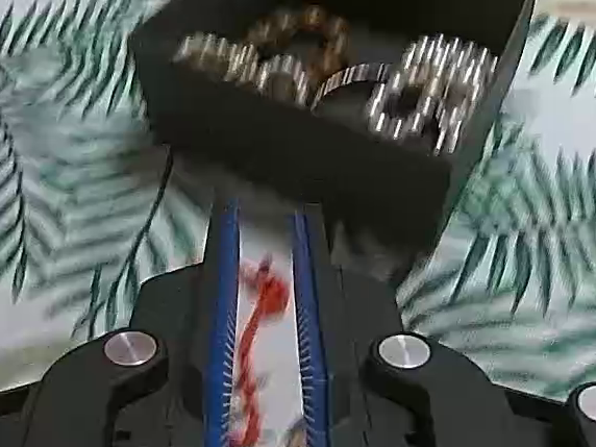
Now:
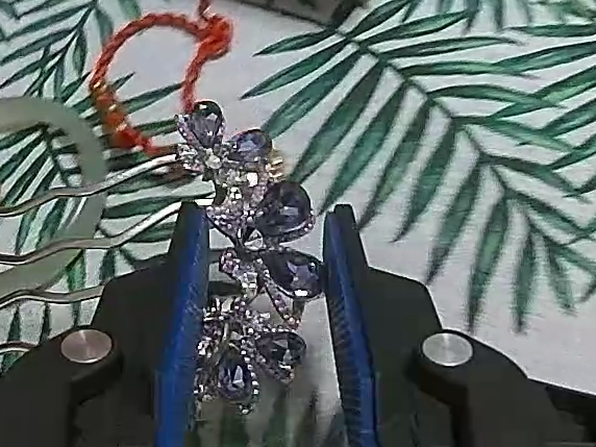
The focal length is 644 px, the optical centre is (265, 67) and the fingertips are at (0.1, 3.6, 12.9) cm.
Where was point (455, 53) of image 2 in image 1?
[504, 332]
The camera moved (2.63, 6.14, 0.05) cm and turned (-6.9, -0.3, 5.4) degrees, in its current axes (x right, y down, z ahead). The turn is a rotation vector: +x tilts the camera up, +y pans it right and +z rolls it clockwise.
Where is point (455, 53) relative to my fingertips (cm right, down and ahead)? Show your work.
Same point in image 1: (504, 332)
Lens distortion: too large to triangulate
Depth by eye ≈ 20.0 cm
Right of the camera ≈ 6.1 cm
Down from the camera ≈ -0.4 cm
From the fingertips = (right, down, depth) - fingertips = (6.1, -0.4, 20.0) - (0.1, 3.6, 12.9) = (6.0, -4.0, 7.1) cm
Is that point where the fingertips would close? no
